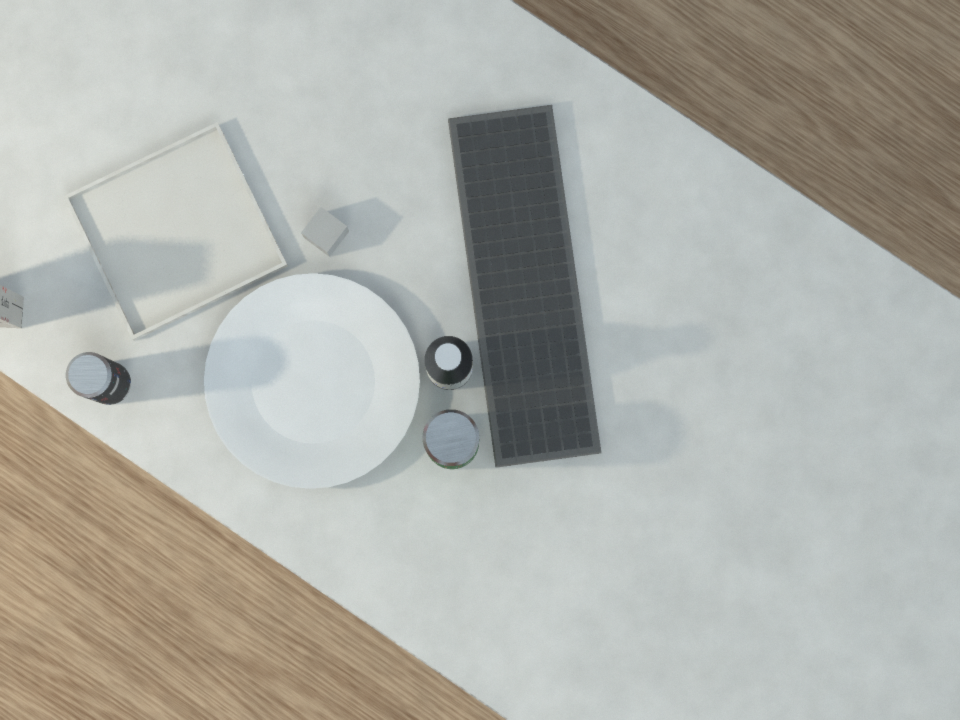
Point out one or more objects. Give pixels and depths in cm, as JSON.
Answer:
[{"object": "keyboard", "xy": [524, 286], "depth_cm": 230.6}, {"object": "tray", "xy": [175, 231], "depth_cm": 232.2}]

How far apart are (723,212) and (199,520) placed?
3.592 ft

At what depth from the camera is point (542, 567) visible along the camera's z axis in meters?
2.29

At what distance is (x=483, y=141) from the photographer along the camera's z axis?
2.32 m

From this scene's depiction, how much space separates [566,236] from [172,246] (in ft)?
1.59

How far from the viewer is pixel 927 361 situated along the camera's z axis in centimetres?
231.3

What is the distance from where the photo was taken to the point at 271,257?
2.32 metres

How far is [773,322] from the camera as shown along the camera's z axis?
2.32m

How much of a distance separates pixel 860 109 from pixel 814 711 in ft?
3.82

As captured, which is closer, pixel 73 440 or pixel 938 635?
pixel 938 635

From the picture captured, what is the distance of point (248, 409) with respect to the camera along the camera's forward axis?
7.540 ft

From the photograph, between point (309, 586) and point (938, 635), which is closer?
point (938, 635)

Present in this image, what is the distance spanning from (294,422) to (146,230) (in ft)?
0.98

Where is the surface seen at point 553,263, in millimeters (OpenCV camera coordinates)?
(90, -118, 2308)

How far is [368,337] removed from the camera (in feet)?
7.57

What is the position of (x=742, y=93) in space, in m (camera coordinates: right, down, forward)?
(0.426, -0.433, 3.064)

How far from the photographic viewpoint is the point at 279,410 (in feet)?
7.55

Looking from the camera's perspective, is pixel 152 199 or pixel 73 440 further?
pixel 73 440
